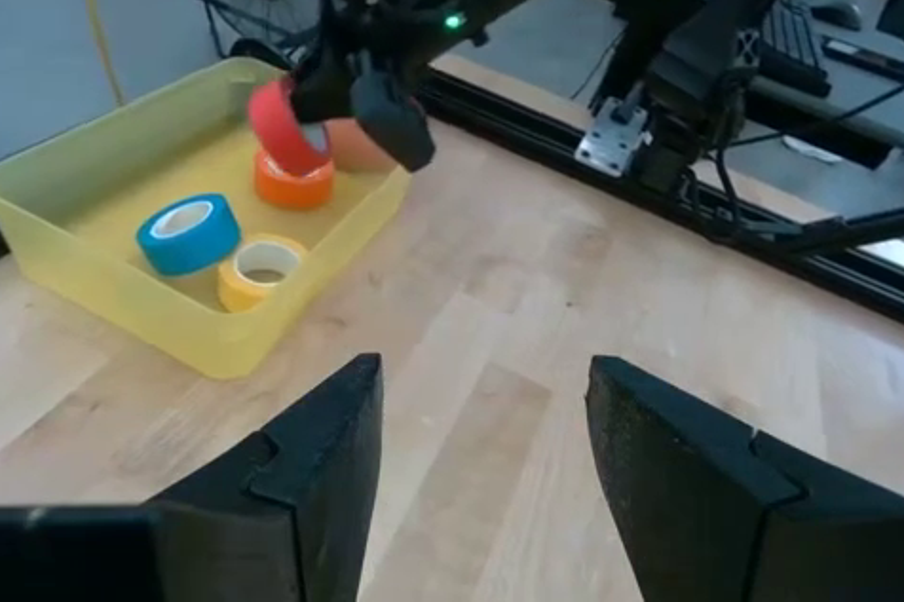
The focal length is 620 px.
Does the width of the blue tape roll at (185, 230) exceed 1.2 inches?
yes
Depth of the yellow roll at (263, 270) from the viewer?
16.3 inches
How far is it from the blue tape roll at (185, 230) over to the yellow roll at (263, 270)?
2.3 inches
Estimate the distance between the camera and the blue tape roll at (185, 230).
15.0 inches
